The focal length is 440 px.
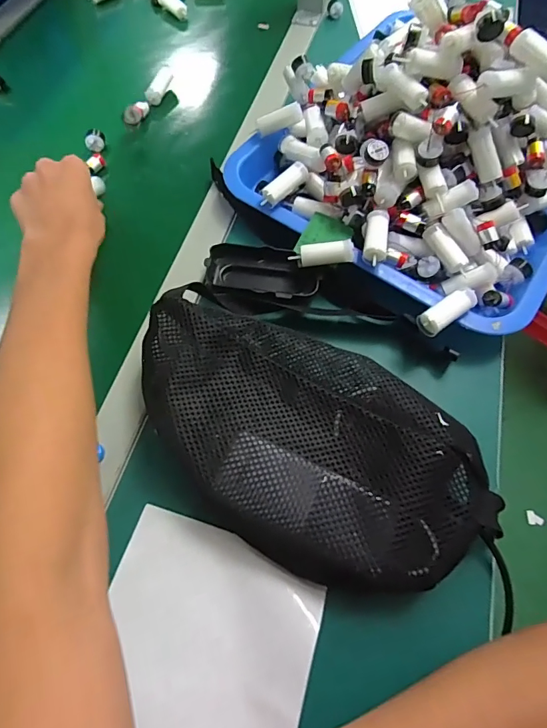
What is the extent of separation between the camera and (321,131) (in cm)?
43.2

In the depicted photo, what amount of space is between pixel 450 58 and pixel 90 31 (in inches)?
26.41

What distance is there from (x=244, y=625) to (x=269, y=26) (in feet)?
2.59

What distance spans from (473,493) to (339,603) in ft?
0.40

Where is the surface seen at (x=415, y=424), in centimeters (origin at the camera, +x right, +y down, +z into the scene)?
(10.2, 4.2, 31.9)

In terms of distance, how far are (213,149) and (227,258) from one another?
18.5 centimetres

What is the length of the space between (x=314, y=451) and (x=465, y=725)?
0.18 meters

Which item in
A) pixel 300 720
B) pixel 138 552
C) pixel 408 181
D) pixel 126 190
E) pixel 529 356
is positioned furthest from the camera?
pixel 529 356

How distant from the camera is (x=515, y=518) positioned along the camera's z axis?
4.249ft

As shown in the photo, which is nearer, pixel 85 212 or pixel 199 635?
pixel 199 635

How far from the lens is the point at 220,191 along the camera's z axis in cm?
49.2

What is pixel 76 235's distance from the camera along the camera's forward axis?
0.35 meters

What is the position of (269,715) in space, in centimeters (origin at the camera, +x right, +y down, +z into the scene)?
(-0.2, 22.7, 30.7)

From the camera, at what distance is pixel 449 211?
0.41 meters

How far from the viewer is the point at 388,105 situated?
1.342 ft

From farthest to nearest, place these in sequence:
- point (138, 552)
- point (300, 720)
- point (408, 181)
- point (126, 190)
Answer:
point (126, 190) → point (408, 181) → point (138, 552) → point (300, 720)

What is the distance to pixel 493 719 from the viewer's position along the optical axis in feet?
0.91

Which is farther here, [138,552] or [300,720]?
[138,552]

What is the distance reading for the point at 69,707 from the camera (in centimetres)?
17.1

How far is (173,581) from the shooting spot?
0.34m

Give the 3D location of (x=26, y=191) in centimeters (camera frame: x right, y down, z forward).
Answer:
(-21.7, -15.3, 37.2)

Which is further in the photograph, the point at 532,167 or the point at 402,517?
the point at 532,167

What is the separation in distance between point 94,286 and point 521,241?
46.1 cm
